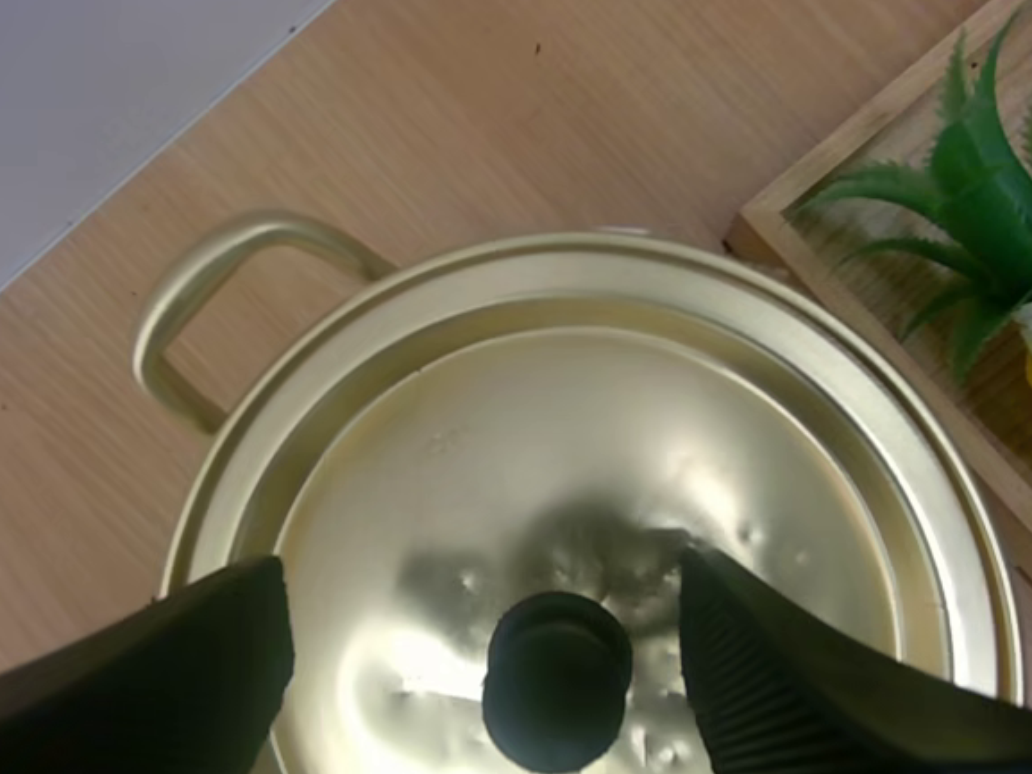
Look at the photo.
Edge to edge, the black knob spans 23 millimeters.
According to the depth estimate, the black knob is 112 millimeters from the camera.
